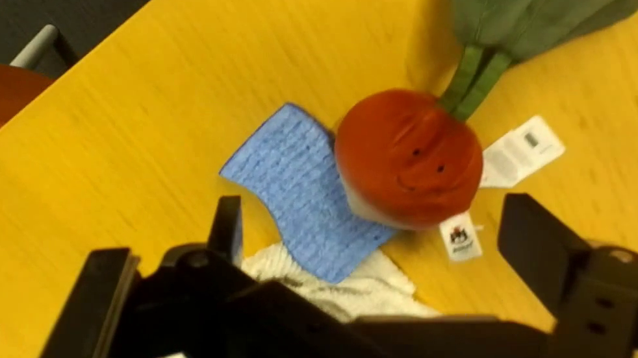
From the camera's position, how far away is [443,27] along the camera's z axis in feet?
0.904

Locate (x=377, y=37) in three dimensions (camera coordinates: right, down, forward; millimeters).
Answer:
(34, -83, 280)

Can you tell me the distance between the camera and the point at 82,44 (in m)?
1.065

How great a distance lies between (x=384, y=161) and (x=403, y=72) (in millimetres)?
69

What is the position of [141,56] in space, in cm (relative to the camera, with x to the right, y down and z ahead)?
(-11.1, -7.7, 29.0)

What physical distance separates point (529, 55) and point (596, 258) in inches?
5.96

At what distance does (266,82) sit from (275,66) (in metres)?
0.012

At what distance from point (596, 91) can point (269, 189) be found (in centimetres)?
20.2

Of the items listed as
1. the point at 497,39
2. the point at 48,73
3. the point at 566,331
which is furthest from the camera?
the point at 48,73

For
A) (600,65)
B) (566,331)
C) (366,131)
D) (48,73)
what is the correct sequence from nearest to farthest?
(566,331) < (366,131) < (600,65) < (48,73)

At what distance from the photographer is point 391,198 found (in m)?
0.254

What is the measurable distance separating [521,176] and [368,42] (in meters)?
0.134

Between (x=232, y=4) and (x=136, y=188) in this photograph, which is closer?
(x=232, y=4)

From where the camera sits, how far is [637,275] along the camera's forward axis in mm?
108

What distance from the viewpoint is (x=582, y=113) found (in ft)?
0.972

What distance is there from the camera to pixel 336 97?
0.975 ft

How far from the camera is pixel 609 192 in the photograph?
32.0cm

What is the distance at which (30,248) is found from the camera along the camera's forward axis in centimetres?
36.4

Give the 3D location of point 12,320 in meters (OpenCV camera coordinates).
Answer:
(-0.265, 0.123, 0.401)

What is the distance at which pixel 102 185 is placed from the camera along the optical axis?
334 millimetres

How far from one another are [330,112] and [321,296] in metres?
0.130

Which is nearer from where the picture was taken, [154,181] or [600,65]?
[600,65]

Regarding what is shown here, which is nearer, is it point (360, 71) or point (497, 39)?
point (497, 39)
